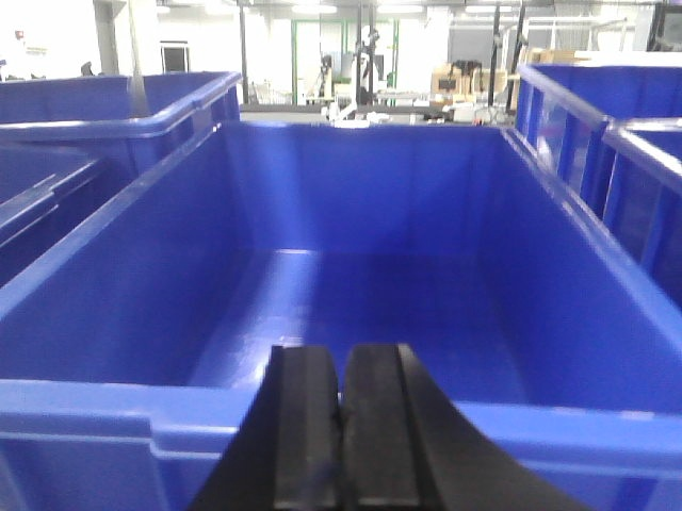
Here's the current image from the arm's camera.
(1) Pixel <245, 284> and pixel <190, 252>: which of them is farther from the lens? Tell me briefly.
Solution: Pixel <245, 284> is further away.
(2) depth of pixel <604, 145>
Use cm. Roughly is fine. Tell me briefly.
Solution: Depth: 63 cm.
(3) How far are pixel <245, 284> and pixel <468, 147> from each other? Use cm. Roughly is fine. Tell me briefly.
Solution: The distance is about 31 cm.
